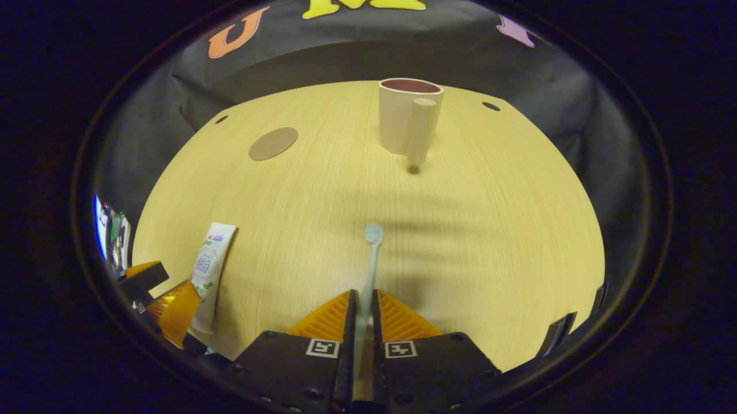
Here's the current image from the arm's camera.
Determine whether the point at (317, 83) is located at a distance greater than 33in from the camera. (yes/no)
no
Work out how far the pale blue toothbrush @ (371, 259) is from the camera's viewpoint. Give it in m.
0.164m
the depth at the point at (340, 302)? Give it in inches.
4.6in
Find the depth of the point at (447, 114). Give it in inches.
12.0in
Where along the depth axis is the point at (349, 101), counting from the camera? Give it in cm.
34.4cm
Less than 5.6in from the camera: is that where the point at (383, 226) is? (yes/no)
no
